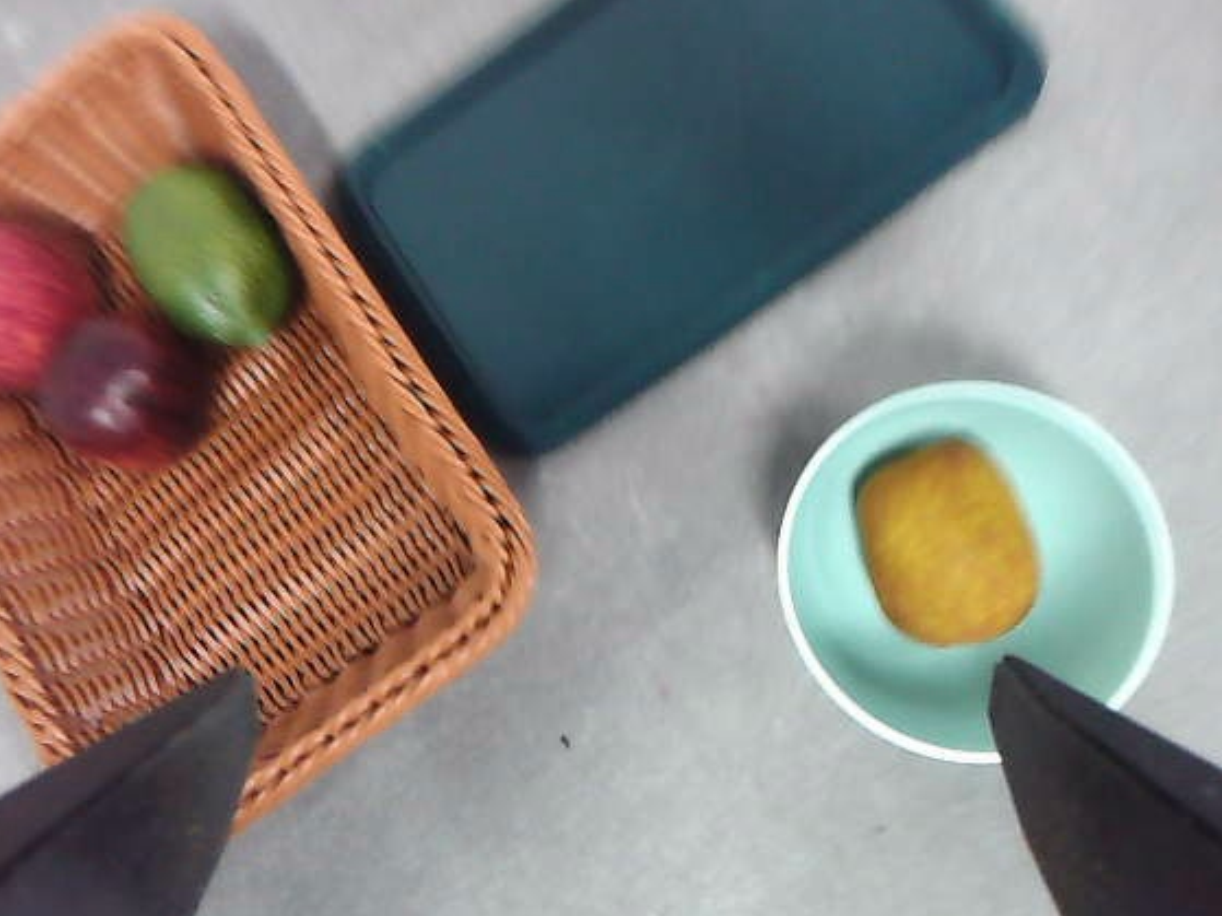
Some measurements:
[request] Does the orange-brown fruit fit in 26 millimeters of space side to side? Return a boolean.
[reply] false
[request] I'm trying to figure out if the dark teal rectangular plate or the mint-teal bowl is closer to the camera. Which?
[reply] the mint-teal bowl
[request] Which is farther from the spot the photo was taken from, the orange-brown fruit or the brown wicker basket?
[reply] the brown wicker basket
